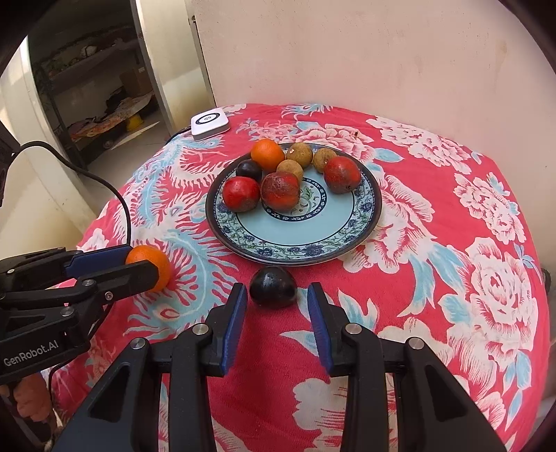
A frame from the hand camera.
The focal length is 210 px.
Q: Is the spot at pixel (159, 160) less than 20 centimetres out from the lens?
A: No
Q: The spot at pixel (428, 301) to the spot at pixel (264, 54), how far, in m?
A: 0.396 metres
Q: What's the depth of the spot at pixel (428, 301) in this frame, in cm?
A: 11.7 centimetres
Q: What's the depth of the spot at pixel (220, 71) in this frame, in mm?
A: 307 millimetres
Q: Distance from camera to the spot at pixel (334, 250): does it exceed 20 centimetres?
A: No
